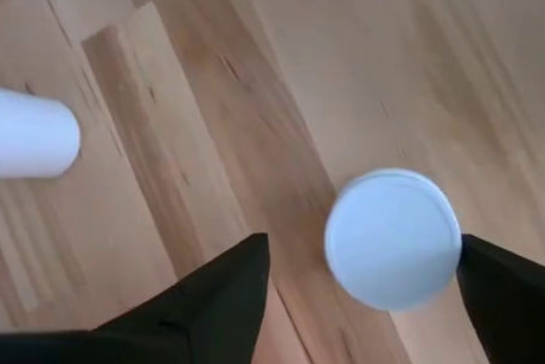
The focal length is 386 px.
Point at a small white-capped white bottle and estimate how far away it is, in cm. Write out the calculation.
Location: (392, 238)
Opposite edges: (360, 176), (423, 303)
Apparent span = √((423 − 360)² + (303 − 176)²) = 142 px
Actual span ≈ 3.6 cm
Distance = focal length × actual span ÷ apparent span = 386 × 3.6 ÷ 142 = 9.8 cm
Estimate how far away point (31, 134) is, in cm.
16.6
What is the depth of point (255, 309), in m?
0.091
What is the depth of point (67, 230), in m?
0.196
